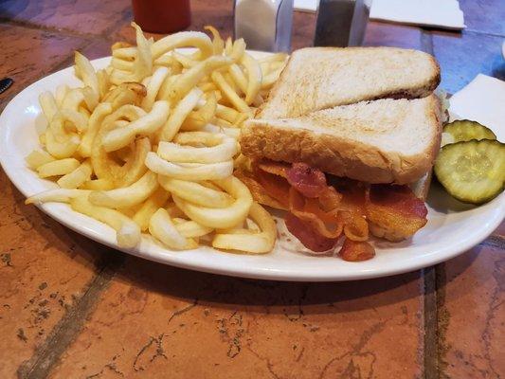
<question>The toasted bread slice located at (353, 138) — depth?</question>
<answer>Its depth is about 40.9 cm.</answer>
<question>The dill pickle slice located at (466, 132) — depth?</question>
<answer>Its depth is about 45.9 cm.</answer>
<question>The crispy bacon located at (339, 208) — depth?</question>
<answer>Its depth is about 40.0 cm.</answer>
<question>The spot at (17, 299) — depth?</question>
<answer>Its depth is about 37.8 cm.</answer>
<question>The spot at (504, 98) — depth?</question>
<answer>Its depth is about 56.3 cm.</answer>
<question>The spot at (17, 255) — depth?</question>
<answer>Its depth is about 40.2 cm.</answer>
